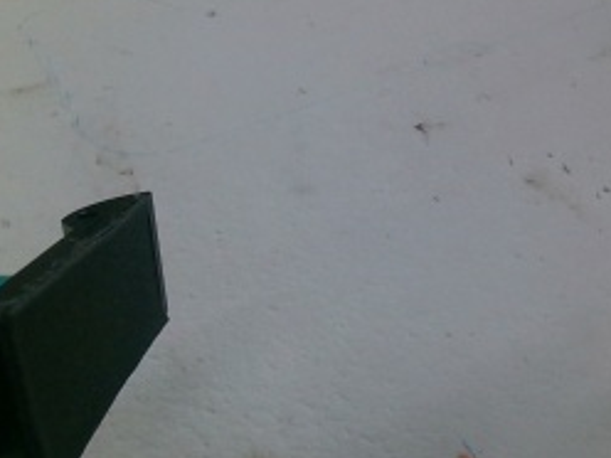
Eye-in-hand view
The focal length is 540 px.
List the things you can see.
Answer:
A dark angular object, a bit of teal at the left edge, and a whitish surface with marks and specks.
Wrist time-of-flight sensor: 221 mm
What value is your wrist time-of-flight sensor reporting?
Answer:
221 mm
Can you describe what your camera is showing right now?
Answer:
A pale, slightly textured surface with dark specks and faint smudges fills most of the view, and a dark, angular object juts in from the lower left.
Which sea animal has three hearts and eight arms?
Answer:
An octopus
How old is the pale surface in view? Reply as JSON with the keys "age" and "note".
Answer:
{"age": null, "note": "I can't tell the surface's age from a photo."}
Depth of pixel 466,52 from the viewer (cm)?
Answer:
26.4 centimetres
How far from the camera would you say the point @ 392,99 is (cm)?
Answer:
23.3 centimetres
